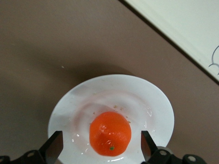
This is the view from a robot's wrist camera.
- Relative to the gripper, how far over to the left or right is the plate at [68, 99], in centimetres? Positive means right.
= -5.6
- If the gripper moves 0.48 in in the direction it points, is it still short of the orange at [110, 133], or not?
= yes
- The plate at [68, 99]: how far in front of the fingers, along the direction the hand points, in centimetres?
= 5.0
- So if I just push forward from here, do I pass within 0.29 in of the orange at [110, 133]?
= no
